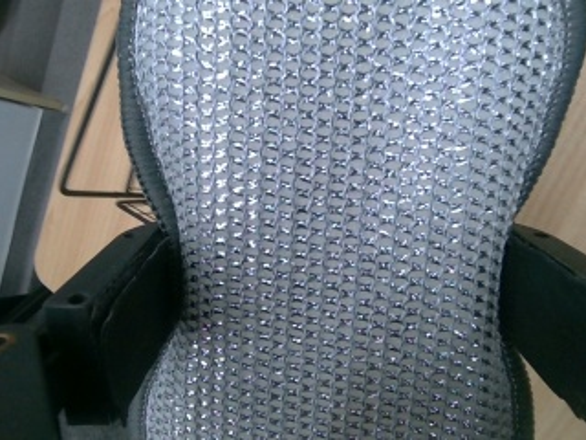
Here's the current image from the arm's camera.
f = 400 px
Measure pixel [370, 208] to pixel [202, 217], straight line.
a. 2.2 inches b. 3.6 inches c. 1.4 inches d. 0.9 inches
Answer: c. 1.4 inches
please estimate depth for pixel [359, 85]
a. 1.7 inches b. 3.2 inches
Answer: b. 3.2 inches
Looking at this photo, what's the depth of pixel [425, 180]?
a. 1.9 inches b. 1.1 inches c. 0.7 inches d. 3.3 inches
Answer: d. 3.3 inches
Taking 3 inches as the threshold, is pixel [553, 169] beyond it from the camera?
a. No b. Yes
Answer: b. Yes
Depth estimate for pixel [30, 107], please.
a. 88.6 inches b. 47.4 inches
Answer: b. 47.4 inches
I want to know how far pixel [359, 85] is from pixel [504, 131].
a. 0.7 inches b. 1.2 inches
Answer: b. 1.2 inches
